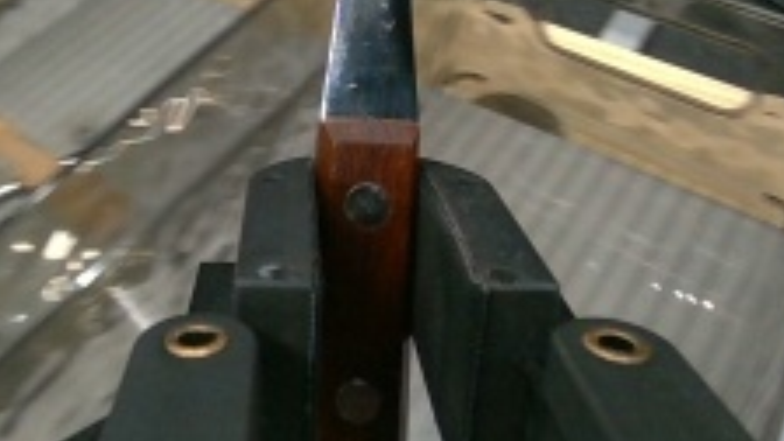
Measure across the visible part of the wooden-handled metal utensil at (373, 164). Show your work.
Actual span ≈ 1.2 cm
Edges: (317, 163), (419, 165)
Apparent span = √((419 − 317)² + (165 − 163)²) = 102 px
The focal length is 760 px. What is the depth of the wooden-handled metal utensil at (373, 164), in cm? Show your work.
Depth = focal length × actual span ÷ apparent span = 760 × 1.2 ÷ 102 = 8.9 cm
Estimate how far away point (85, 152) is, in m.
0.228
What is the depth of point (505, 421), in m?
0.071
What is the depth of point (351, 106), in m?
0.090
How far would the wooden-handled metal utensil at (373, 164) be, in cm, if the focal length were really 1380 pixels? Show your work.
Depth = focal length × actual span ÷ apparent span = 1380 × 1.2 ÷ 102 = 16.2 cm
